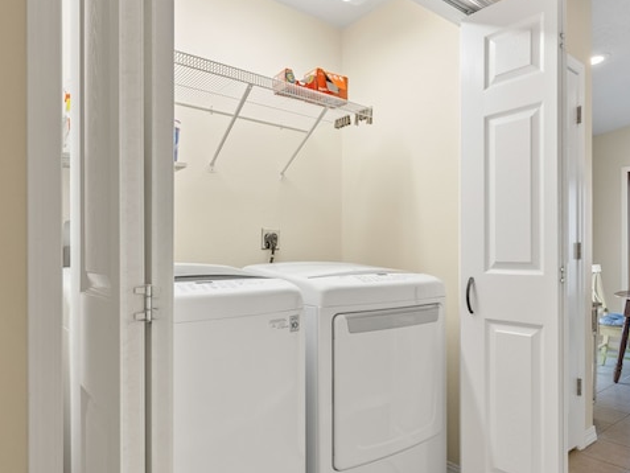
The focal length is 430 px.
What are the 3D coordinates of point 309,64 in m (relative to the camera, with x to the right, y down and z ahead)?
(-0.03, -1.06, 2.67)

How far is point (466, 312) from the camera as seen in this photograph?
1.85 m

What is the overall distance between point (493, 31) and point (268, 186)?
1.33m

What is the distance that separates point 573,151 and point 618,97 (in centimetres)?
255

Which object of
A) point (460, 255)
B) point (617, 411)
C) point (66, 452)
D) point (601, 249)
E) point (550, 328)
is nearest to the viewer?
point (66, 452)

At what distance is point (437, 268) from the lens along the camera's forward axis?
7.34ft

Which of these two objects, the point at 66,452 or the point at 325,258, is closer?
the point at 66,452

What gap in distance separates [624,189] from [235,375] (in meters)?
5.78

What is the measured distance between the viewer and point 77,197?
116 cm

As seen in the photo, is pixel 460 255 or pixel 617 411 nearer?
pixel 460 255

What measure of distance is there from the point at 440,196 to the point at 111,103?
1.75 m

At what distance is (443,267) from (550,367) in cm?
76

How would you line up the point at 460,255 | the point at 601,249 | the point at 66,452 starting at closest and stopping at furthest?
1. the point at 66,452
2. the point at 460,255
3. the point at 601,249

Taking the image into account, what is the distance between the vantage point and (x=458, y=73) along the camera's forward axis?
2.15 m

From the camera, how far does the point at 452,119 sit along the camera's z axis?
2.19m

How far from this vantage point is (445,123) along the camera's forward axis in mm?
2220

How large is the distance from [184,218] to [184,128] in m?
0.44

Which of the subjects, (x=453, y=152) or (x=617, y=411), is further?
(x=617, y=411)

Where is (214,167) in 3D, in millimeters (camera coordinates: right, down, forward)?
(-516, -355, 2226)

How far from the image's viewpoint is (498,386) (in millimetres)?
1722

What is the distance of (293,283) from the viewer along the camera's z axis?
1674 mm

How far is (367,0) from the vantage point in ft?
8.36

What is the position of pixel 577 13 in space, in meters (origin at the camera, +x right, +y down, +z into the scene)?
(1.52, -1.28, 2.51)
